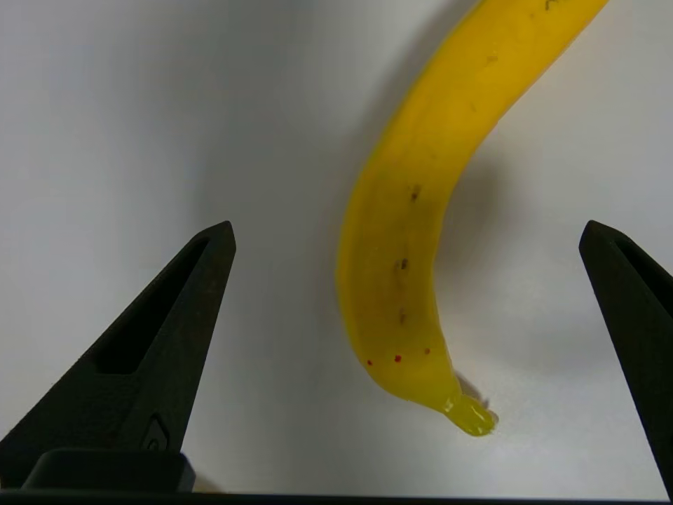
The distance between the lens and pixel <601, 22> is 6.7 inches.
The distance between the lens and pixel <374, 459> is 7.3 inches.
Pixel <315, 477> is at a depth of 7.4 inches.
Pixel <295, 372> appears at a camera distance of 7.4 inches.
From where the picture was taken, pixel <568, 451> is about 6.9 inches away.
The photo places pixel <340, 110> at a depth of 7.2 inches.
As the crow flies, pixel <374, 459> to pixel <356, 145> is 5.0 inches.
